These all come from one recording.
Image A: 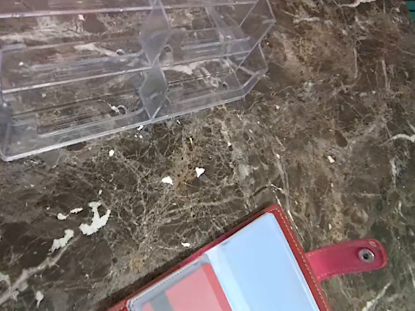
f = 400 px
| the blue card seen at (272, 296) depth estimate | 26 centimeters |
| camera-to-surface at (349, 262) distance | 29 centimeters |
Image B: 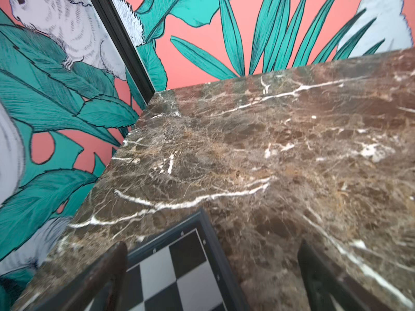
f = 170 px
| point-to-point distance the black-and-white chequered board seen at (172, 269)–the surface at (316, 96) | 32 centimeters |
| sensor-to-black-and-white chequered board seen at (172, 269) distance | 15 centimeters |
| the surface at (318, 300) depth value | 8 centimeters |
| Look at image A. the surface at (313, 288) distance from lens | 29 centimeters |
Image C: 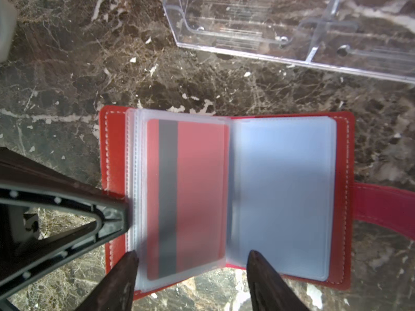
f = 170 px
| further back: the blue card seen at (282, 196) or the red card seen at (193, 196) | The blue card |
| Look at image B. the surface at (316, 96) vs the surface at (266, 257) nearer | The surface at (266, 257) |
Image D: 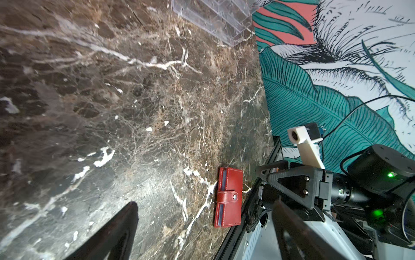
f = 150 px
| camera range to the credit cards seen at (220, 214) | 28 centimeters |
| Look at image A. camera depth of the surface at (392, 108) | 47 centimeters |
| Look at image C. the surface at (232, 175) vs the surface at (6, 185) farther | The surface at (232, 175) |
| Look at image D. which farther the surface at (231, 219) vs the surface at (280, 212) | The surface at (231, 219) |
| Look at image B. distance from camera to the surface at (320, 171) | 21 centimeters |
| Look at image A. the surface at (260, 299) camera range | 26 centimeters |
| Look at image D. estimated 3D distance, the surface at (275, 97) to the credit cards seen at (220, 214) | 51 centimeters |
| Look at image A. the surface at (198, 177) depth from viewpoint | 27 centimeters |
